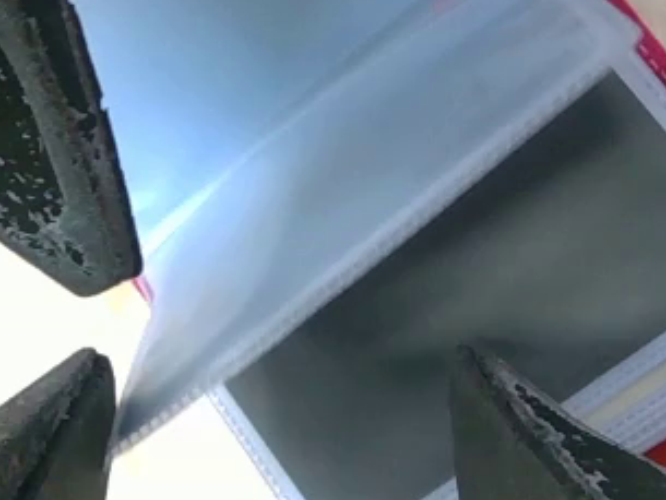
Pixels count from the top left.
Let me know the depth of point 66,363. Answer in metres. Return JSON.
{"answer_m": 0.134}

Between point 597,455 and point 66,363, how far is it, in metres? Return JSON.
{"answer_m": 0.074}

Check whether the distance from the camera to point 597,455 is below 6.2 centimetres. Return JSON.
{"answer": false}

